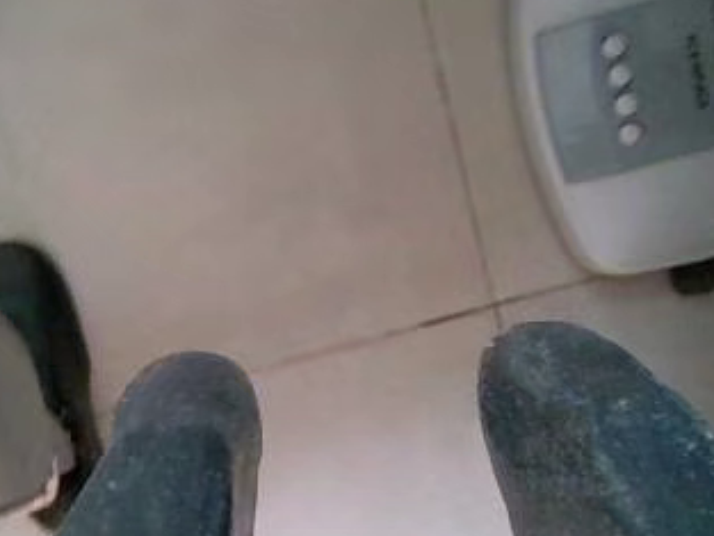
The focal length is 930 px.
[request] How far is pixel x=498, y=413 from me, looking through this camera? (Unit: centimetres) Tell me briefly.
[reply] The distance between the lens and pixel x=498, y=413 is 9.1 cm.
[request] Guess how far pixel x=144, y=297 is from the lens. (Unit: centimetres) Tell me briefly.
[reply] The photo places pixel x=144, y=297 at a depth of 61.5 cm.
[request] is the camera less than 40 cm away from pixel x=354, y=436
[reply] no
